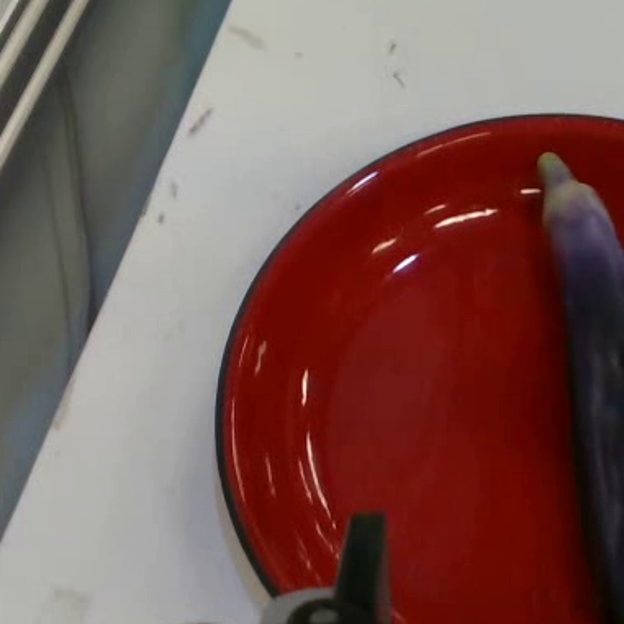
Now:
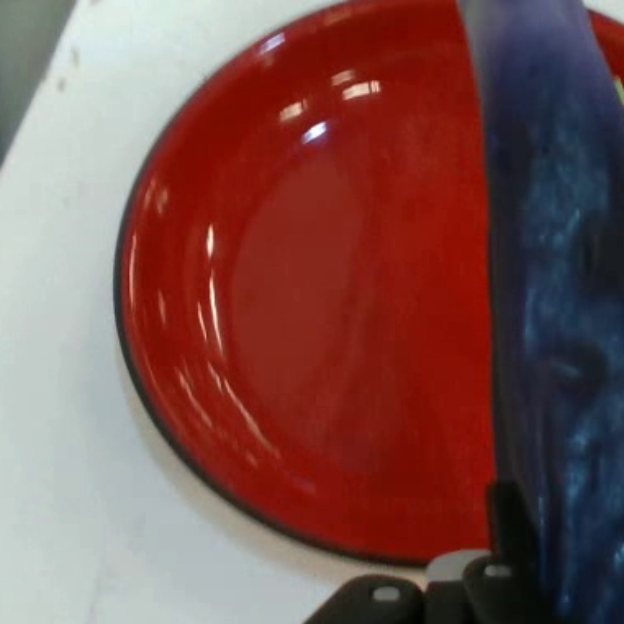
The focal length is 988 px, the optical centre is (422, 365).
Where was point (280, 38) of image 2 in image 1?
[373, 172]
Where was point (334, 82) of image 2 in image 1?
[426, 213]
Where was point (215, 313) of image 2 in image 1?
[310, 451]
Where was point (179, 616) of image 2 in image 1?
out of view
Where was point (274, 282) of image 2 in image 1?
[370, 416]
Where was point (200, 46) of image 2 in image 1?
[292, 179]
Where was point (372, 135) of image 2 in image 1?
[463, 264]
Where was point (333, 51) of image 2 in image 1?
[425, 182]
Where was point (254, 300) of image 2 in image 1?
[351, 434]
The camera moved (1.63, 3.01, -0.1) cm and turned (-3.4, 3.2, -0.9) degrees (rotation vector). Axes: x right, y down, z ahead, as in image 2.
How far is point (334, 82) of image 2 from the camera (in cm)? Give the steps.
Match in image 1: (426, 213)
Lens distortion: small
Without the rotation = (426, 213) rotated by (3.4, -3.2, 0.9) degrees = (373, 152)
Parallax in y = 152 - 82 = 70 px
Pixels from centre = 152 - 365 = -213 px
Depth = (focal length * move down - pixels from centre * move ahead) / parallax = (988 * 3.01 - (-213) * (-0.1)) / 70 = (2973.88 - 21.3) / 70 = 2952.58 / 70 = 42.2 cm
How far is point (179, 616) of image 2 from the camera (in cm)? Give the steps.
Match in image 1: out of view, so can't triangulate
Depth: about 35.9 cm
